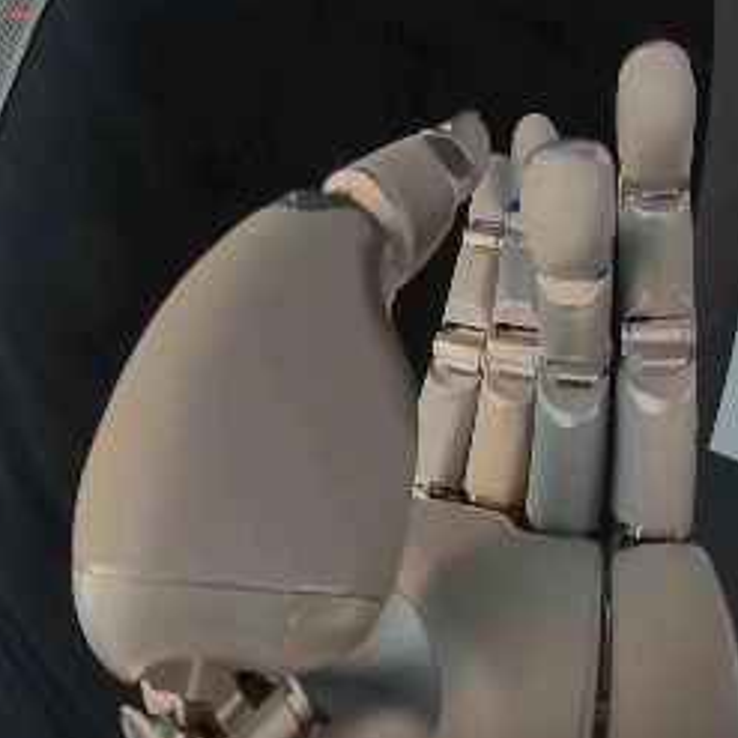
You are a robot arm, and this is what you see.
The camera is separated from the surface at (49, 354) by 79.2 centimetres.
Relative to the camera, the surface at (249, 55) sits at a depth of 62.2 centimetres.
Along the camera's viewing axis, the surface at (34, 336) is 80.7 centimetres out.
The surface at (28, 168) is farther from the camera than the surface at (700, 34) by 39.9 centimetres.
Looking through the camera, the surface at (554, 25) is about 48.2 centimetres away.
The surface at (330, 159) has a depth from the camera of 59.4 centimetres.
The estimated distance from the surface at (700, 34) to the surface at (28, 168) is 150.3 centimetres.
